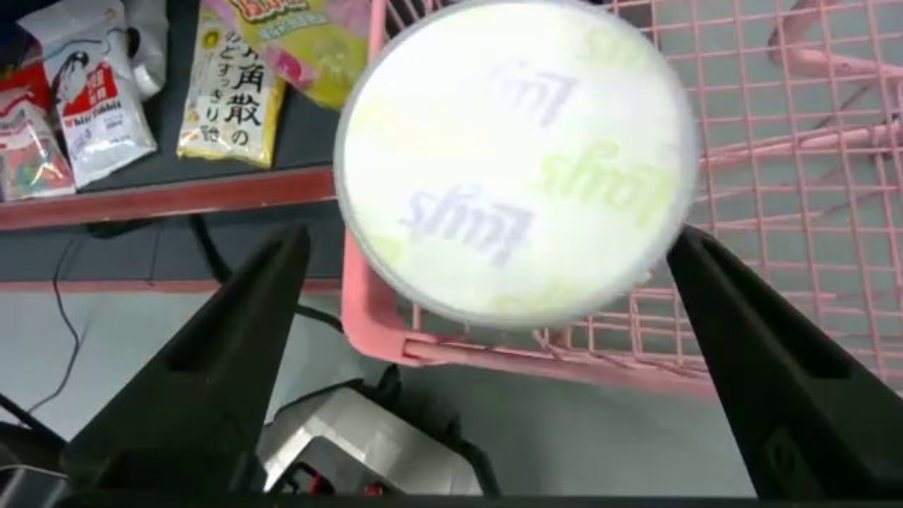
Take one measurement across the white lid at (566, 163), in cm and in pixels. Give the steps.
True span ~ 6.8 cm
Edge pixels: (335, 163), (697, 163)
Span in pixels = 697 - 335 = 362 px
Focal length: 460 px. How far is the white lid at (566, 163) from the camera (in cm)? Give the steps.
Depth = focal length * true span / span in pixels = 460 * 6.8 / 362 = 8.6 cm
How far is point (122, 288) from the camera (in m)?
1.132
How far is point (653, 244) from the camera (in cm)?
8.1
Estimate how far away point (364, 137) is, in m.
0.092
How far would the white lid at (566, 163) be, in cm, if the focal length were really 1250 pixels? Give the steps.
Depth = focal length * true span / span in pixels = 1250 * 6.8 / 362 = 23.5 cm
